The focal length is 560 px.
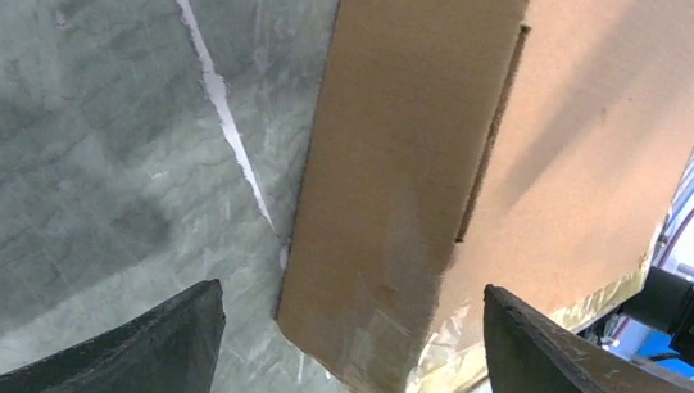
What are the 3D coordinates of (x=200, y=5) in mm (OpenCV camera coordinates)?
(-37, -48, 145)

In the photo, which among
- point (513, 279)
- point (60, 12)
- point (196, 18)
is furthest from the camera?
point (513, 279)

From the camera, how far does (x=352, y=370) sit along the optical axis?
0.176m

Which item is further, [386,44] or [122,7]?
[386,44]

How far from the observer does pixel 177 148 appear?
0.153 meters

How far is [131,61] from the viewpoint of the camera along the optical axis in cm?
13.7

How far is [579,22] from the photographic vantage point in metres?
0.158

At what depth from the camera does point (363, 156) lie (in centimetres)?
17.2

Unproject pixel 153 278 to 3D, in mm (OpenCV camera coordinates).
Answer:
(-56, 24, 162)

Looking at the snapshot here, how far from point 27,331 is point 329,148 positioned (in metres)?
0.099

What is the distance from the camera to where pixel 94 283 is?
149 mm

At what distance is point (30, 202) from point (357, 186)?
0.288ft

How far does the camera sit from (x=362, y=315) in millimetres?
173

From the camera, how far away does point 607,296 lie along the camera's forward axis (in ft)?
0.979

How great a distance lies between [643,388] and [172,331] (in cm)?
8.6

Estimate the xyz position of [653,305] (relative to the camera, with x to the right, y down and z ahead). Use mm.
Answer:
(313, 110, 542)

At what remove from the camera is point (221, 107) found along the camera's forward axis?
0.159 m

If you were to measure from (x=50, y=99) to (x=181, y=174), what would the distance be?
0.039m

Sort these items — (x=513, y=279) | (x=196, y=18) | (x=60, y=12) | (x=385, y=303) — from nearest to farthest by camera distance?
(x=60, y=12) < (x=196, y=18) < (x=385, y=303) < (x=513, y=279)

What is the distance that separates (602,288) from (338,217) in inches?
7.11

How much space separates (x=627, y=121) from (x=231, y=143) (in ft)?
0.521

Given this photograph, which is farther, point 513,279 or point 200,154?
point 513,279

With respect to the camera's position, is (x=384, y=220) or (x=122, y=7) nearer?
(x=122, y=7)
